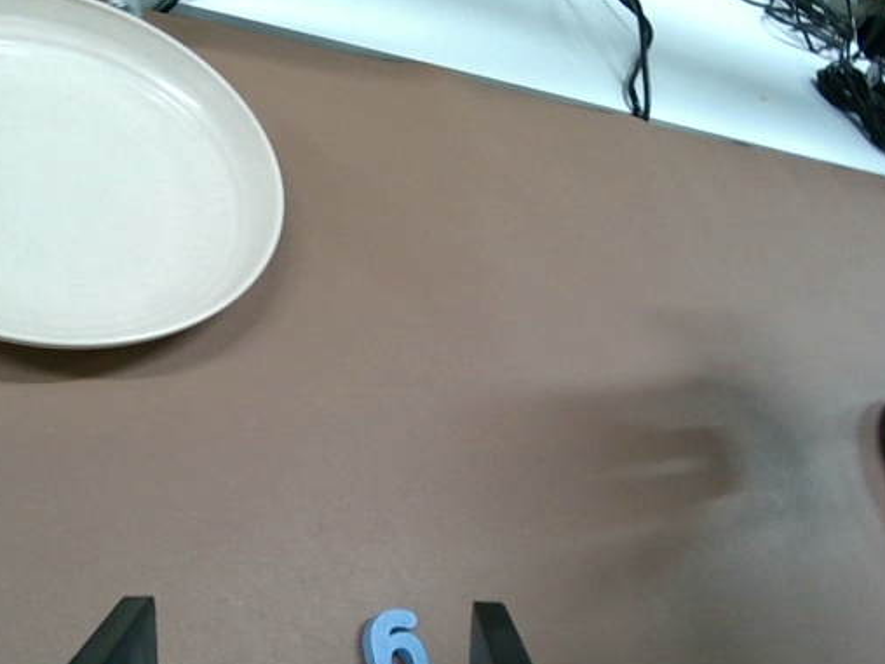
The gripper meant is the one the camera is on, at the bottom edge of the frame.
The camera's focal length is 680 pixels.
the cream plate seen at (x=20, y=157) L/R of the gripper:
left
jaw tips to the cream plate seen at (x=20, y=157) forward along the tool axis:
15.0cm
